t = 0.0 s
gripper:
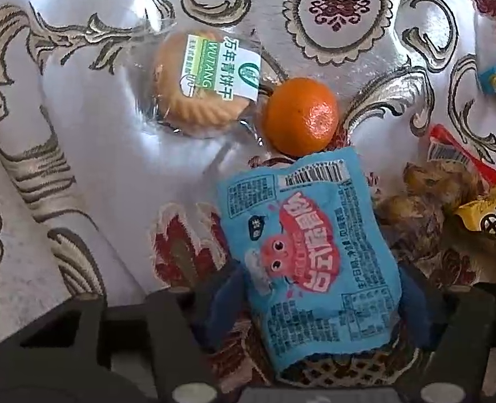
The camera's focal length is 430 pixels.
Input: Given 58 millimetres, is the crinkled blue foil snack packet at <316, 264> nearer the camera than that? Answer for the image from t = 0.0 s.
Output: No
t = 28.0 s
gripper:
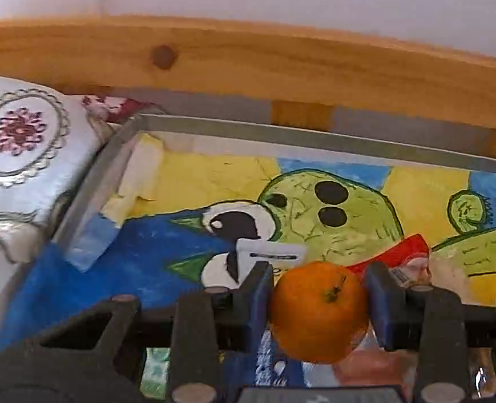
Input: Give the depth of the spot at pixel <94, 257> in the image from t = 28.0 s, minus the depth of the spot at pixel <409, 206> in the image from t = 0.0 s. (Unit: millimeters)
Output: 65
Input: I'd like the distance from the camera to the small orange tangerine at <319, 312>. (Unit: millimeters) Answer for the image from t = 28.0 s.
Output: 127
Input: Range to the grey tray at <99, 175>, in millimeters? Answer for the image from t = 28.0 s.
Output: 286
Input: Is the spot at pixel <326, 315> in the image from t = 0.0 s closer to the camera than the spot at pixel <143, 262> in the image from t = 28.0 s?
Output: Yes
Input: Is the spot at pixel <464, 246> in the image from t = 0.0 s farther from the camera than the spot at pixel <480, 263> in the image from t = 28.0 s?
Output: No
